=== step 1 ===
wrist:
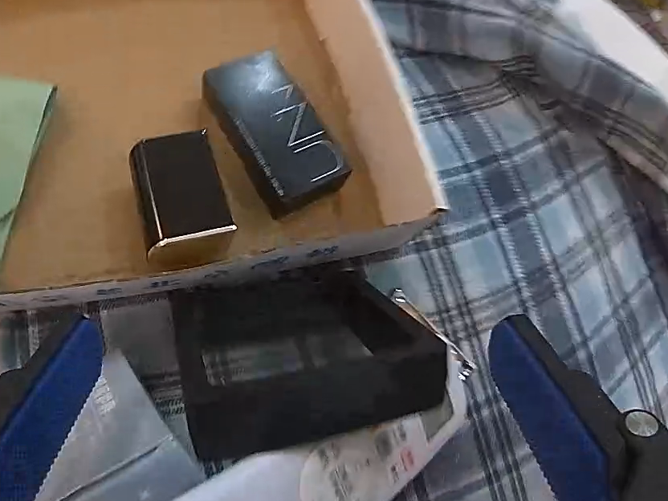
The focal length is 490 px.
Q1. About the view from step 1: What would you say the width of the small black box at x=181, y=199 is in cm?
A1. 3.0

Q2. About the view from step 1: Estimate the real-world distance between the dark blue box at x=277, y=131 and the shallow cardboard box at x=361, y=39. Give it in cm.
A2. 5.8

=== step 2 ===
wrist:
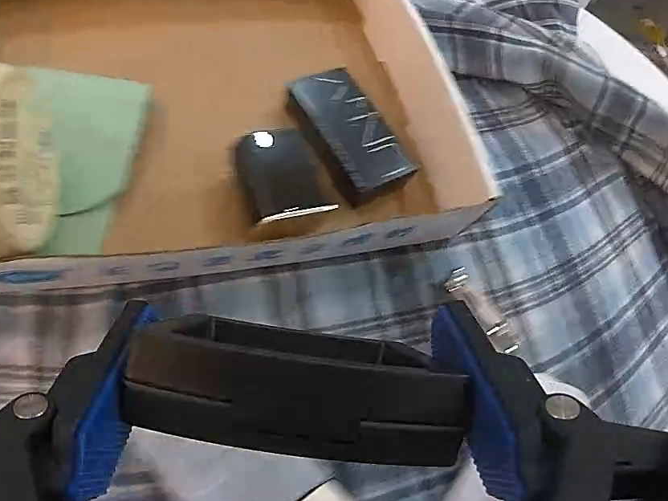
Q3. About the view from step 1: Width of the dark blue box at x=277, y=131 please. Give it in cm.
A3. 3.7

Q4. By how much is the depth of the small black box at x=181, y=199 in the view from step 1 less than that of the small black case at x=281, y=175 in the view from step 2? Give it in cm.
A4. 3.2

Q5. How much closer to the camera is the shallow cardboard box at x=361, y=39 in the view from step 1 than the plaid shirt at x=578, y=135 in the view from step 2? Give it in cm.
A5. 8.0

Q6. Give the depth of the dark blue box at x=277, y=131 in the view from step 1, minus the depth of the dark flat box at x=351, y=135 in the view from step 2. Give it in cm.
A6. -3.1

